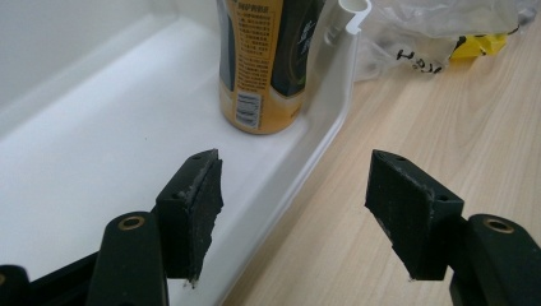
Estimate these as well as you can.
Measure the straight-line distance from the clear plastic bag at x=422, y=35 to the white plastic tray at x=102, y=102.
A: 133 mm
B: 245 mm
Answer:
B
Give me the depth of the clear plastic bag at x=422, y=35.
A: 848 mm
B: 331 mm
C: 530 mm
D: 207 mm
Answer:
D
